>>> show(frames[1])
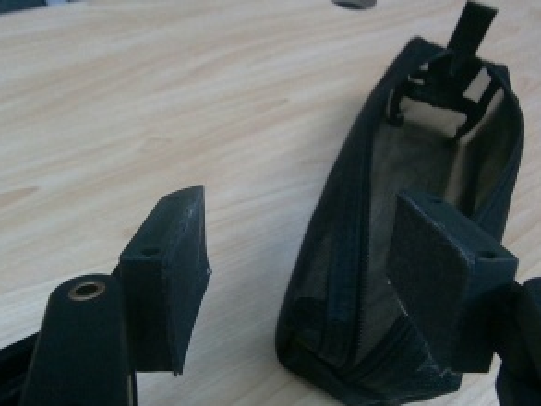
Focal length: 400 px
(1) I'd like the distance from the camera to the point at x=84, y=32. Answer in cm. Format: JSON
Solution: {"result_cm": 32.2}
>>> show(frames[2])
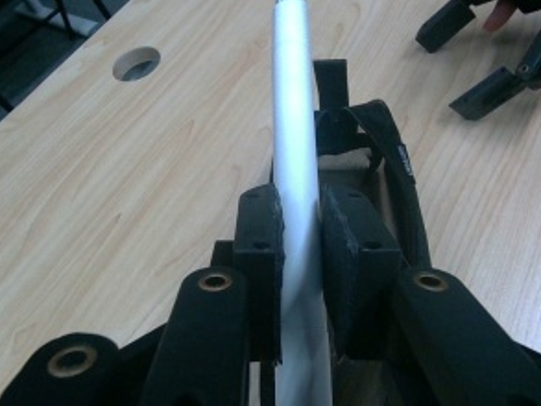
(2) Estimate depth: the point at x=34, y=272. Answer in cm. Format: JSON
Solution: {"result_cm": 28.1}
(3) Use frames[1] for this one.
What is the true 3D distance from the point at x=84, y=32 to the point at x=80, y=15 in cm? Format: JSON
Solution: {"result_cm": 2.6}
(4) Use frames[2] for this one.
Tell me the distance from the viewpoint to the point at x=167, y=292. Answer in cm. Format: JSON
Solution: {"result_cm": 25.6}
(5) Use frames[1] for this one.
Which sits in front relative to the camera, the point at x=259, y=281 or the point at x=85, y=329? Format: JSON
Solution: {"result": "point at x=85, y=329"}
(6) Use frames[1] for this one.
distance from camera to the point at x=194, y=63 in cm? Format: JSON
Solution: {"result_cm": 31.0}
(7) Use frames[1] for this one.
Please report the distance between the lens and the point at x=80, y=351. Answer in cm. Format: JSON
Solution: {"result_cm": 5.7}
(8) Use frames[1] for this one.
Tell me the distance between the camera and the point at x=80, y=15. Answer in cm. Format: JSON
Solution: {"result_cm": 33.5}
